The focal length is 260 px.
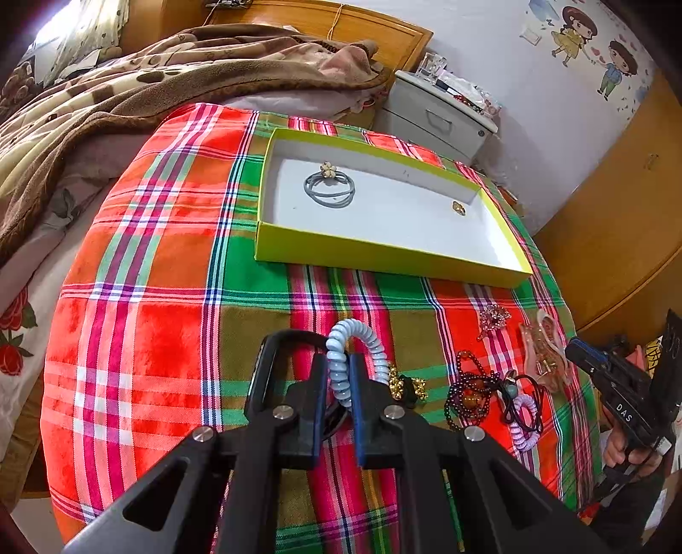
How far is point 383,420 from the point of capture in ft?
0.238

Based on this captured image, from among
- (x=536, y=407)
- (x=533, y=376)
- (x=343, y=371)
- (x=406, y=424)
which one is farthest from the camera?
(x=533, y=376)

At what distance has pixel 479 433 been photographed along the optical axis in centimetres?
6.2

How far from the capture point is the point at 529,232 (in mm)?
1176

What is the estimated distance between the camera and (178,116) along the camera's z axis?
23.7 cm

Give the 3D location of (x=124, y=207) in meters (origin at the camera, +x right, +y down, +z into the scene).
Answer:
(-0.173, -0.070, 0.152)

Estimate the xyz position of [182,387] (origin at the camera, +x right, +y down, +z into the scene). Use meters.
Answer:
(-0.081, 0.049, 0.113)

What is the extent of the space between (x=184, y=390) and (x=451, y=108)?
0.979m

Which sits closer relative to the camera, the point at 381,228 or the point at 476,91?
the point at 381,228

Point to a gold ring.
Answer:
(458, 208)

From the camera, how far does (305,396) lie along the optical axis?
8.6 cm

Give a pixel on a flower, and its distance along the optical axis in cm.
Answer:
(328, 187), 23.1 cm

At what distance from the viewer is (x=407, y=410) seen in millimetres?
76

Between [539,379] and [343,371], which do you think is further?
[539,379]

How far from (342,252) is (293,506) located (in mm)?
154

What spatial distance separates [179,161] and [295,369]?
21.5cm

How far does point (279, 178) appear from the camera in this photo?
22.2cm

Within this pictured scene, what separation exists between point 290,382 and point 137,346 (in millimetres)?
91

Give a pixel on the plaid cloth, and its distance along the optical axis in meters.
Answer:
[161, 299], 0.131 meters

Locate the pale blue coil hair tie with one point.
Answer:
[355,344]

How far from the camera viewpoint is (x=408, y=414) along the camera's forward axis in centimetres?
7.5
